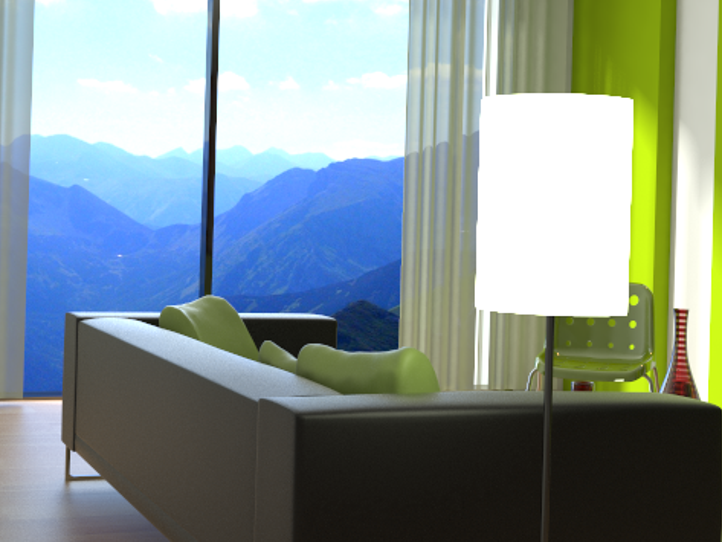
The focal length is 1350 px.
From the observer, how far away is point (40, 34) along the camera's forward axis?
13.0 meters

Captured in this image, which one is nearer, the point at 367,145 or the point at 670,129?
the point at 670,129

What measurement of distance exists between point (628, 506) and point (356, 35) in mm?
11142

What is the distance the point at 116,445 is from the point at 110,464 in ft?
0.38

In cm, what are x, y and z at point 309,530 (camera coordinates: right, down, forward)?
(-10, 51, 268)

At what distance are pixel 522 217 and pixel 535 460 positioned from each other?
640 millimetres

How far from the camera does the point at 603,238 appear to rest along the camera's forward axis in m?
2.46

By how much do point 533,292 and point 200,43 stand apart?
454 inches

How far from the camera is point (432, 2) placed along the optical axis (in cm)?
769

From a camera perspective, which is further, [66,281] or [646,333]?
[66,281]

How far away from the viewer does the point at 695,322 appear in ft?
23.8

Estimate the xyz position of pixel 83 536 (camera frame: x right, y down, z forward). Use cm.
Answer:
(-86, 82, 418)

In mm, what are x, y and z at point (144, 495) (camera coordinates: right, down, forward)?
(-616, 636, 3844)

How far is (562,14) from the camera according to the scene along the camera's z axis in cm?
801

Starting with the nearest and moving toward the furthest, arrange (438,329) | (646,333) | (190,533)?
(190,533) < (646,333) < (438,329)

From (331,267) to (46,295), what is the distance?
113 inches

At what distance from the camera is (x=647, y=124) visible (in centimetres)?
748

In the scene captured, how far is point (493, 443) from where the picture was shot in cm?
283

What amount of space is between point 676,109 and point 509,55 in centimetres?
104

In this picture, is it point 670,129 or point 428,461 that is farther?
point 670,129

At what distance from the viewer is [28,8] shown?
6.81 metres

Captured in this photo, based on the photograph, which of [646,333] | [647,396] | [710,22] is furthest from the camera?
[710,22]

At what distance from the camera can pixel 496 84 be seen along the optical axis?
25.8 ft
